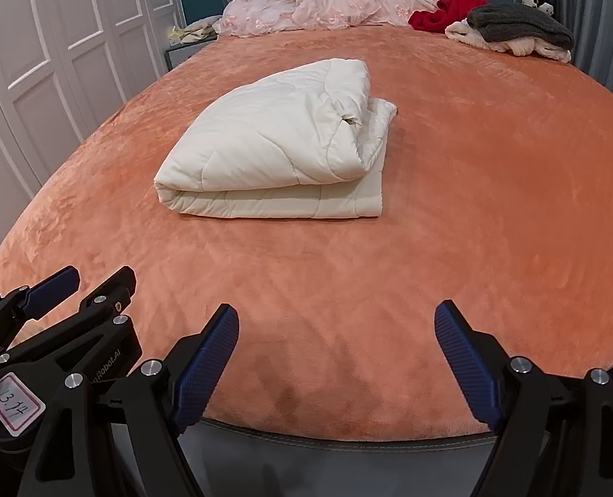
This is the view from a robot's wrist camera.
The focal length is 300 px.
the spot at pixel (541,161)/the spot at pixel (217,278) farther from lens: the spot at pixel (541,161)
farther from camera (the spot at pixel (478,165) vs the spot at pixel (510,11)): the spot at pixel (510,11)
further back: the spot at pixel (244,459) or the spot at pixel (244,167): the spot at pixel (244,167)
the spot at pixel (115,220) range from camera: 15.0 inches
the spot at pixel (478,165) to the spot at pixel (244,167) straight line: 12.1 inches
